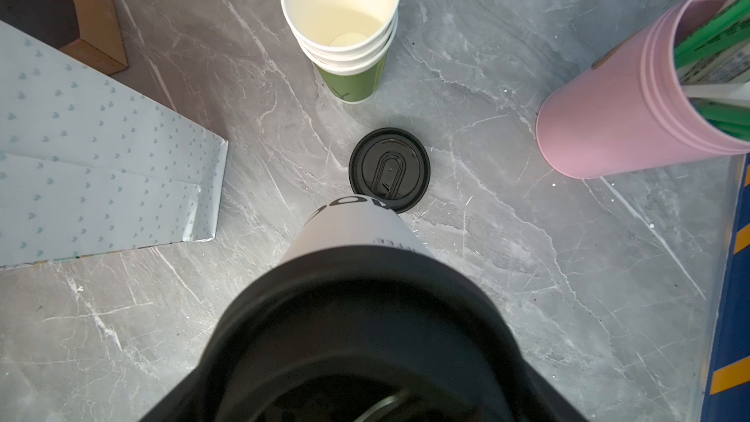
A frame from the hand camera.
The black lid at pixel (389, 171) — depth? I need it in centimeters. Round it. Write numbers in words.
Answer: Thirty-one centimetres.
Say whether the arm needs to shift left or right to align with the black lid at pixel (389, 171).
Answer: Right.
